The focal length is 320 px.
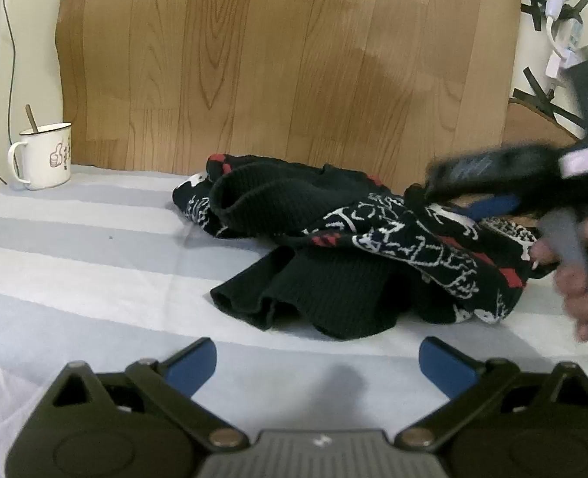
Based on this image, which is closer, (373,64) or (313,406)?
(313,406)

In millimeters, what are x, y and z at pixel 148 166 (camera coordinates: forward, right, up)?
(478, -234, 118)

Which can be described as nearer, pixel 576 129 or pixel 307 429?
pixel 307 429

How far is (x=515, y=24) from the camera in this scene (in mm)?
364

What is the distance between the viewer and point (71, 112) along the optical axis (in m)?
0.430

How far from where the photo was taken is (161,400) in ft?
0.229

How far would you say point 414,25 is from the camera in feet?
1.245

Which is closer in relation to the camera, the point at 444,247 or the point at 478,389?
the point at 478,389

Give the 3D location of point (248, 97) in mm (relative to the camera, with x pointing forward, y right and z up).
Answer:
(440, -68, 205)

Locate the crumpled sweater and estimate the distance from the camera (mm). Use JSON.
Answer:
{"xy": [349, 245], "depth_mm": 191}

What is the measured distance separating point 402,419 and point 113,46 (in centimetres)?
58.0

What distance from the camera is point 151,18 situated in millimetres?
375

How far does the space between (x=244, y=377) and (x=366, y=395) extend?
2.50 inches

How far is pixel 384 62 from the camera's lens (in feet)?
1.352

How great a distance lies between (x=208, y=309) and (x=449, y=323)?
16.7 centimetres

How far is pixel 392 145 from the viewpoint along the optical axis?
479 millimetres

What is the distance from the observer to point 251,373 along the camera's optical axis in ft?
0.514

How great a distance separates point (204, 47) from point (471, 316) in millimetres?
468
